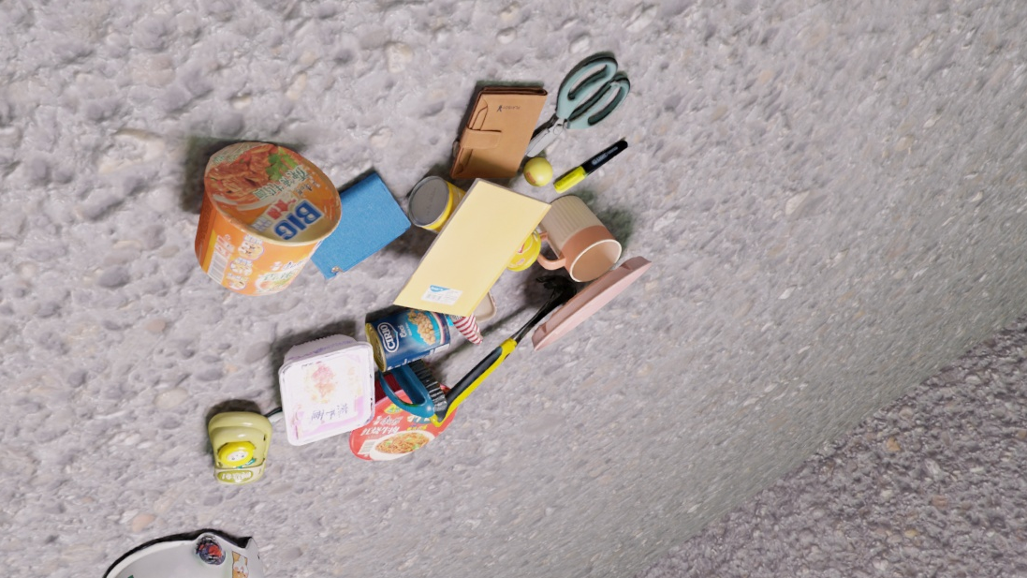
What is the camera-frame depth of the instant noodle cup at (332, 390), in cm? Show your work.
Edges: (327, 336), (327, 438)
True size across the line of sight ≈ 14.9 cm
Size in the image = 438 - 336 = 102 px
Focal length ≈ 860 px
Distance = focal length * true size / size in the image = 860 * 14.9 / 102 = 125.6 cm
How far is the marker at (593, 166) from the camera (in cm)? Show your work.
Edges: (554, 189), (628, 143)
True size across the line of sight ≈ 12.5 cm
Size in the image = sqrt((628 - 554)^2 + (189 - 143)^2) = 87 px
Distance = focal length * true size / size in the image = 860 * 12.5 / 87 = 123.6 cm
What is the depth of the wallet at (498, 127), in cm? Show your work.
Edges: (450, 177), (545, 90)
True size across the line of sight ≈ 16.5 cm
Size in the image = sqrt((545 - 450)^2 + (177 - 90)^2) = 129 px
Distance = focal length * true size / size in the image = 860 * 16.5 / 129 = 110.0 cm
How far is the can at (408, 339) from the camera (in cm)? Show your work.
Edges: (366, 335), (451, 335)
True size across the line of sight ≈ 12.5 cm
Size in the image = 451 - 366 = 85 px
Distance = focal length * true size / size in the image = 860 * 12.5 / 85 = 126.5 cm
